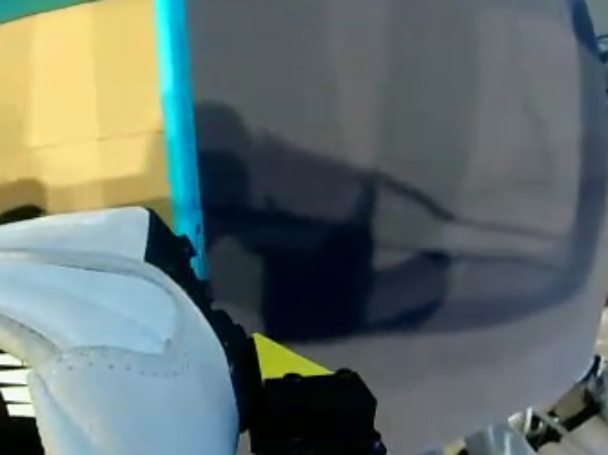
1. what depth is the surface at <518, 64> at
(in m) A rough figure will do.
0.41m
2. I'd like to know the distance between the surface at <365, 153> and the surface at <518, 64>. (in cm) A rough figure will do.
26cm
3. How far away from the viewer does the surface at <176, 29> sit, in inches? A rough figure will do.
8in
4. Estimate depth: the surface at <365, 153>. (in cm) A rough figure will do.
38cm
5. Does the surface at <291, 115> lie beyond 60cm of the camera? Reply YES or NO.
NO
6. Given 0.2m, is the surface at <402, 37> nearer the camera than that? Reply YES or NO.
NO
